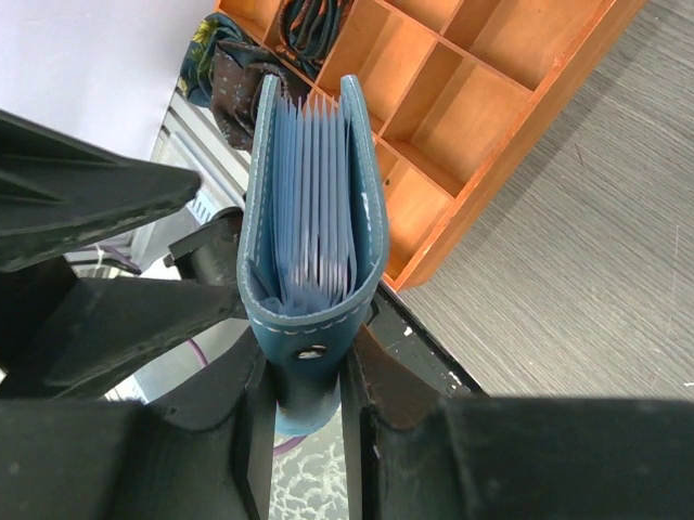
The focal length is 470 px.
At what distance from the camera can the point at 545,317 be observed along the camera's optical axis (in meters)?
0.361

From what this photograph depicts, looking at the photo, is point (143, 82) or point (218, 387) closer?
point (218, 387)

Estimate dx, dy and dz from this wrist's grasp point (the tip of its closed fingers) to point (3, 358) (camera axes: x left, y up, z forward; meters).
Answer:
(0.116, -0.017, 0.017)

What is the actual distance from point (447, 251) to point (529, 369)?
0.368ft

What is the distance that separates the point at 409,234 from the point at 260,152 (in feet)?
1.069

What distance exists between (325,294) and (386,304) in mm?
359

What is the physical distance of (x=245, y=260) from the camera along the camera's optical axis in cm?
8.9

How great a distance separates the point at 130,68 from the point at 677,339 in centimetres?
60.8

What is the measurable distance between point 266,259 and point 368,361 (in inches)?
1.22

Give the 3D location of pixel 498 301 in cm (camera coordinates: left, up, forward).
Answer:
(-12.0, -3.3, 38.2)

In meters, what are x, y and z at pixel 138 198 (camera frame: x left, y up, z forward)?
(0.061, 0.018, 0.134)

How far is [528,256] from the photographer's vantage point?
36.4cm

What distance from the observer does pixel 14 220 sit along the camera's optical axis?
0.126 meters

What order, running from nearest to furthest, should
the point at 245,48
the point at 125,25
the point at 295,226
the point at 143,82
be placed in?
the point at 295,226
the point at 245,48
the point at 125,25
the point at 143,82

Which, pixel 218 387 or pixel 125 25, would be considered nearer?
pixel 218 387

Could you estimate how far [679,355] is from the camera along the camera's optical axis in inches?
12.33

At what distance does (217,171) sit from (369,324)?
280 mm

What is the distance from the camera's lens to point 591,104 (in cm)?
32.9

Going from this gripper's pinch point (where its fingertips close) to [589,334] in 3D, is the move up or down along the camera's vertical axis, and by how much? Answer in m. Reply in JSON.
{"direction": "down", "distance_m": 0.033}

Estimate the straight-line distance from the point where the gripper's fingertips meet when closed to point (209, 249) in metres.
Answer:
0.259

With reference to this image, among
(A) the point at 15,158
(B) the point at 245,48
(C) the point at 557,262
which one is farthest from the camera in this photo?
(B) the point at 245,48

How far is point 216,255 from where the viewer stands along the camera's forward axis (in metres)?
0.383

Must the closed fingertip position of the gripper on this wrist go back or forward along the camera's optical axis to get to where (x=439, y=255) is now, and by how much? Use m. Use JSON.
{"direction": "forward", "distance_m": 0.239}

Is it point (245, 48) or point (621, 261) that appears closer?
point (621, 261)

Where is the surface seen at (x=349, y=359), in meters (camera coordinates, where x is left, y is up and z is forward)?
(0.000, -0.022, 0.103)

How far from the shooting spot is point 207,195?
59.1cm

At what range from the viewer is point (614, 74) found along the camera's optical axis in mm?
319
